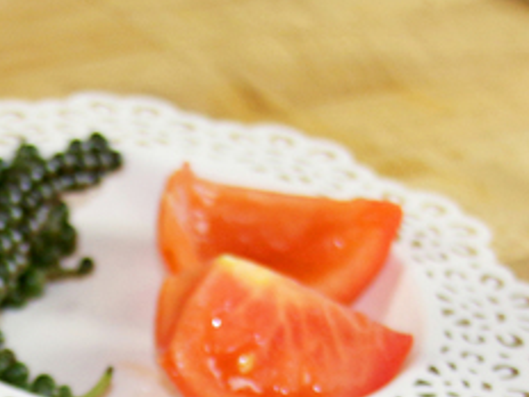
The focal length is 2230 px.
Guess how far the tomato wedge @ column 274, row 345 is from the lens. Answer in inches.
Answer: I'd say 20.5 in.
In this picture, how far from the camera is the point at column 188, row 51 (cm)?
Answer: 66.0 cm, roughly.
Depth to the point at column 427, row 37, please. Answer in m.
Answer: Roughly 0.697 m from the viewpoint.
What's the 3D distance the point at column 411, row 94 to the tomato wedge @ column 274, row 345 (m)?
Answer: Around 0.170 m, point to point.
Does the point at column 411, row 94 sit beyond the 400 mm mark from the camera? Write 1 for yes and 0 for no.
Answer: 1
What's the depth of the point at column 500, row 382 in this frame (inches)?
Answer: 20.8 in, roughly.
